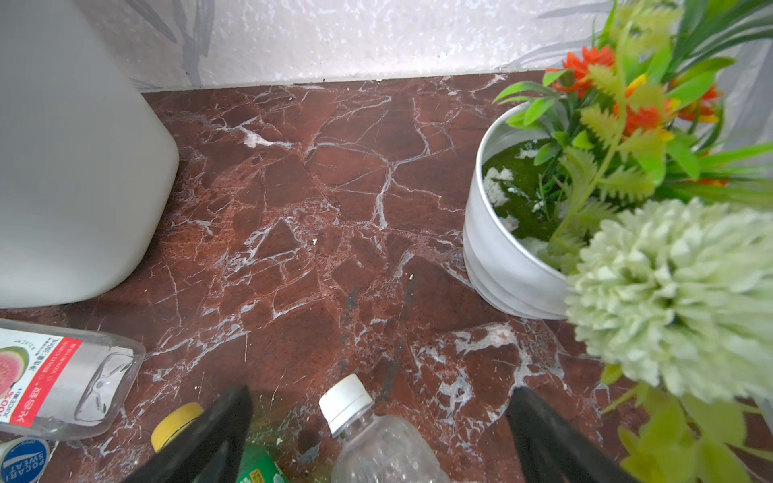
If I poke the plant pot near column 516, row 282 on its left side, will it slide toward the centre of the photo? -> No
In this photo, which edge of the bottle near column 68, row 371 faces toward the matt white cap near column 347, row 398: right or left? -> Right
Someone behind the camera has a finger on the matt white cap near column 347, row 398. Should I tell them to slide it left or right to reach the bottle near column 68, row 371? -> Left
